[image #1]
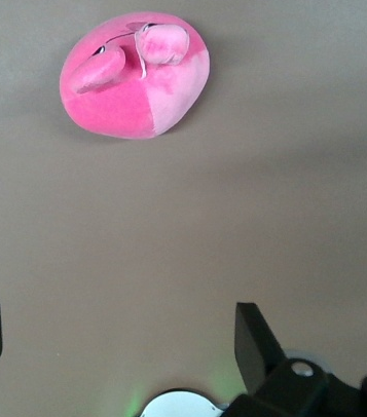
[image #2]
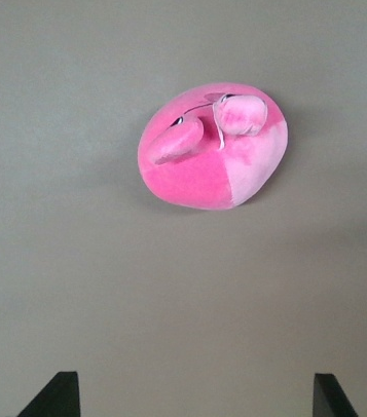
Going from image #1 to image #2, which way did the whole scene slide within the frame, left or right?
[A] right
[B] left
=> A
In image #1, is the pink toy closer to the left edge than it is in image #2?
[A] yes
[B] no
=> A
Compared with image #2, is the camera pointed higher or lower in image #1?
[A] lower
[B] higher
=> A
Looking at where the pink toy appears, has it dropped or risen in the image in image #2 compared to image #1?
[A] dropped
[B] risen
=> A
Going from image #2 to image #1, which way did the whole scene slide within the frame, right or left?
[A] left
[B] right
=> A
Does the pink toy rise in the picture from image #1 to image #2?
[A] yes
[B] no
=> B
